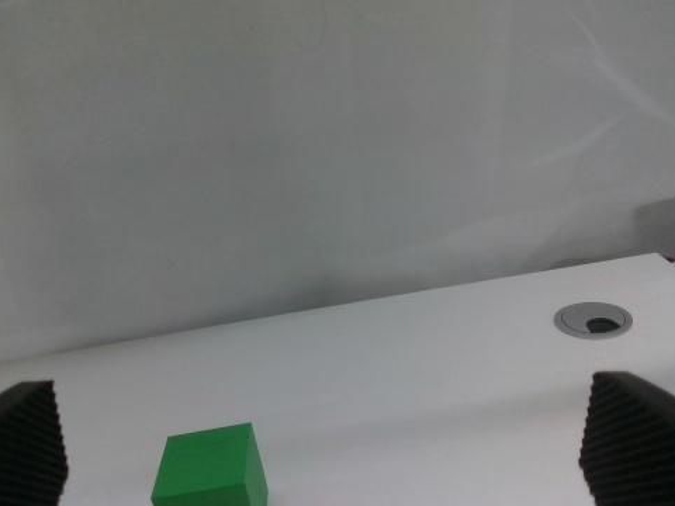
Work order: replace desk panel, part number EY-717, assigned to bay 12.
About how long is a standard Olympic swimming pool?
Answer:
50 metres
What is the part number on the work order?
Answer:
EY-717
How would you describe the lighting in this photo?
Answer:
The lighting is soft and rather dim, with the upper background looking grey.
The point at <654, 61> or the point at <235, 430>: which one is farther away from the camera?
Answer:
The point at <654, 61>.
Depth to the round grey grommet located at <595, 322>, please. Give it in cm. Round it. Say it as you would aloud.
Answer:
Fifty-one centimetres.
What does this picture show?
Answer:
A green block sits on a white table with a round grey cable grommet, in front of a plain greyish backdrop, with dark ridged gripper fingers at both sides.
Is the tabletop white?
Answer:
Yes, it's white.
